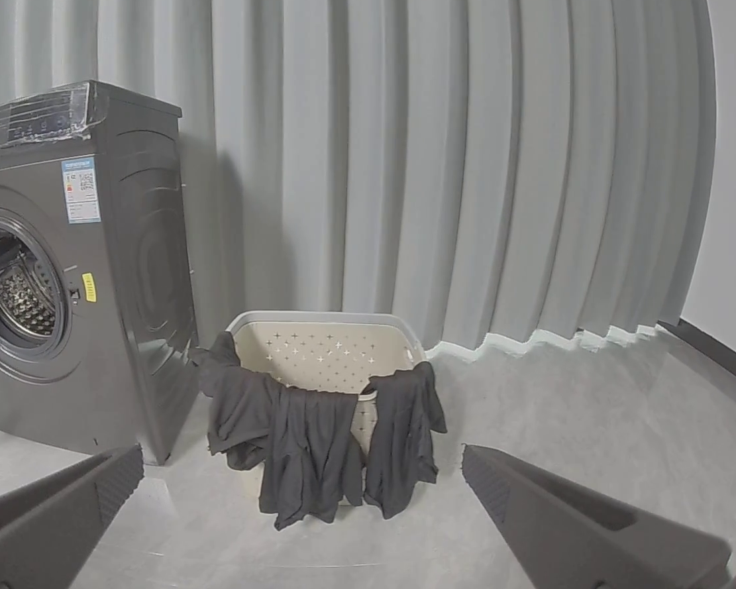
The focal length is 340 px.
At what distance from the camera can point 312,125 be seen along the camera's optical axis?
949 mm

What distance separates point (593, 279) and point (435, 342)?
0.737m

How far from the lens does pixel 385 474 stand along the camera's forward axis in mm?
583

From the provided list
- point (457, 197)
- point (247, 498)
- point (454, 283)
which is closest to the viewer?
point (247, 498)

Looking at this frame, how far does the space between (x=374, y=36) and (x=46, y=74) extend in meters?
1.116

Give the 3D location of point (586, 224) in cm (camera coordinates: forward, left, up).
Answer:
(124.9, -85.7, 25.7)

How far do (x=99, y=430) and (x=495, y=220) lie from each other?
4.251ft

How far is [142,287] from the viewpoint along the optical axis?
0.595m

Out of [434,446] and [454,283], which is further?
[454,283]

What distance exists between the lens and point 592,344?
1425 mm

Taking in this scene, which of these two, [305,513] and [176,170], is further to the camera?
[176,170]

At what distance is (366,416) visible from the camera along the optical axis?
587 millimetres

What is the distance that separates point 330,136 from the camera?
3.112 ft

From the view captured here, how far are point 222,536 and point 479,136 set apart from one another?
1.298m

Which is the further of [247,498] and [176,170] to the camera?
[176,170]

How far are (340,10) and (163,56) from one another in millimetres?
555

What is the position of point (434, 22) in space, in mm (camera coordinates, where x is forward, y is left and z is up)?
(895, -241, 826)

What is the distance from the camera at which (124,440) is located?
63.1cm

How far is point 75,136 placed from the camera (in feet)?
1.260

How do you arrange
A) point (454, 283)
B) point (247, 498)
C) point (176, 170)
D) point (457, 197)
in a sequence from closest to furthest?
1. point (247, 498)
2. point (176, 170)
3. point (457, 197)
4. point (454, 283)

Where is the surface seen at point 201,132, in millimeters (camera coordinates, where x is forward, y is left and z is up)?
(905, 495, 501)

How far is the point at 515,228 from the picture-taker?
124.7cm

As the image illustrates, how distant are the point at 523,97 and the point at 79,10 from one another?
1531mm
